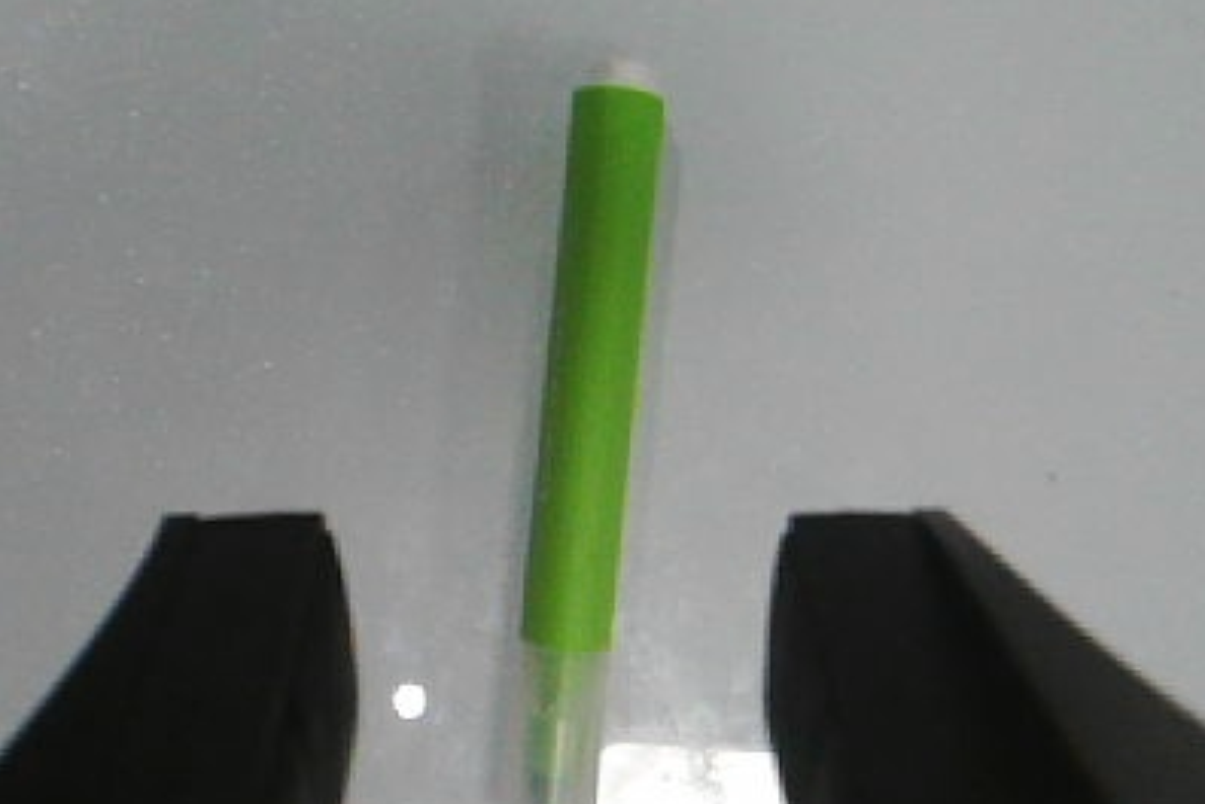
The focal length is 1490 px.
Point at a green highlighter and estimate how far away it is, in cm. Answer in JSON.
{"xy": [616, 138], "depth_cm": 24.6}
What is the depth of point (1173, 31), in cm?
26.9
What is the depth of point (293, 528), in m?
0.109
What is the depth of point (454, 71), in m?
0.265
